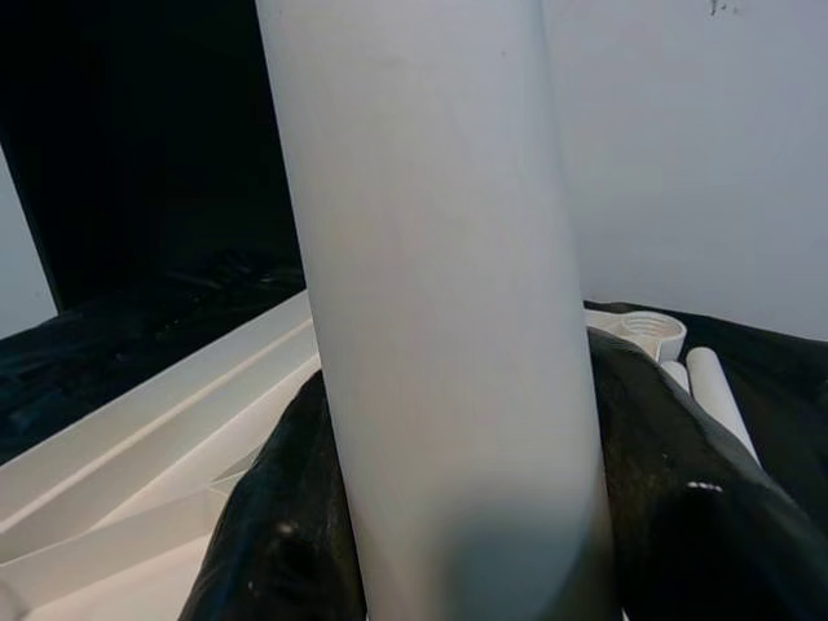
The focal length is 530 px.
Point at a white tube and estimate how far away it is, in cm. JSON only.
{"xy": [415, 102], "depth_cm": 5.7}
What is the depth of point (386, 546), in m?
0.064
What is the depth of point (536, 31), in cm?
6.3
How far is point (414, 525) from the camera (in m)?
0.062
